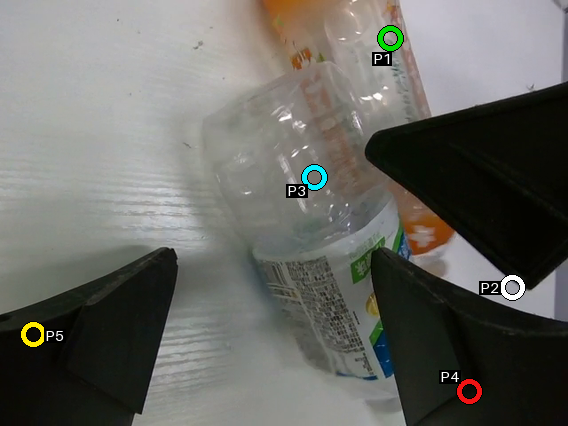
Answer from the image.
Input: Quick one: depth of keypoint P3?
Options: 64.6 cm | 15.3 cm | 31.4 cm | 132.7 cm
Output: 15.3 cm
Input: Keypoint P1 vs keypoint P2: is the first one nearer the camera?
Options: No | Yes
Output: Yes
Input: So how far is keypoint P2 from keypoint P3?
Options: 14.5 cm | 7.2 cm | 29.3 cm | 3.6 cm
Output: 29.3 cm
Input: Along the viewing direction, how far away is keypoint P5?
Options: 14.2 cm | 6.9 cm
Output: 6.9 cm
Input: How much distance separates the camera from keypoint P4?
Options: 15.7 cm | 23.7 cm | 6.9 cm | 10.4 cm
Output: 6.9 cm
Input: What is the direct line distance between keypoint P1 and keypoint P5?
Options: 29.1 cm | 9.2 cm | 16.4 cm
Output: 16.4 cm
